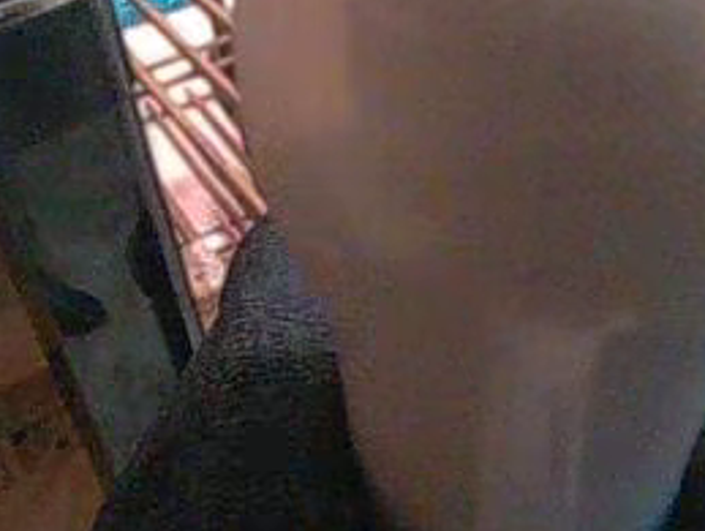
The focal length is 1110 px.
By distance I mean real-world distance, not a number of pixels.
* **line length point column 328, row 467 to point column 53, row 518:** 31 inches
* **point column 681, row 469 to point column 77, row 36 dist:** 17 inches
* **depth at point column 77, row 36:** 18 inches
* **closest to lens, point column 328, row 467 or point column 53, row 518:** Point column 328, row 467
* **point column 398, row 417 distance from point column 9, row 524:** 31 inches
